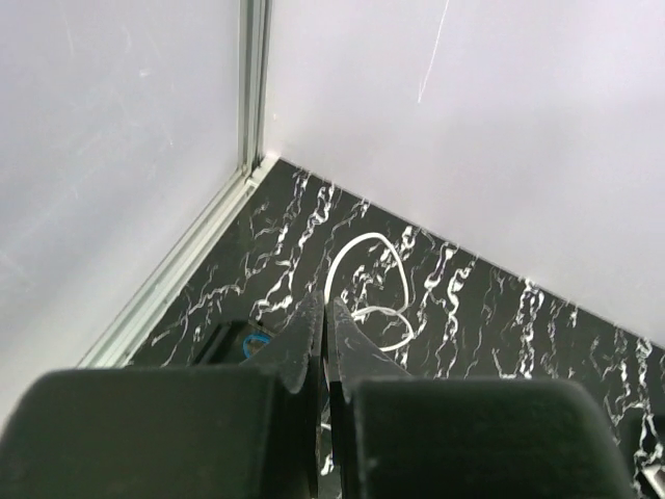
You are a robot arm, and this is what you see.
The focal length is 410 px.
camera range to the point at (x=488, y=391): 0.03 meters
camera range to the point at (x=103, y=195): 0.42 meters
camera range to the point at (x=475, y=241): 0.70 meters
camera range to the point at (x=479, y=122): 0.52 meters
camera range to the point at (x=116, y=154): 0.41 meters
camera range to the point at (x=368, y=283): 0.65 meters
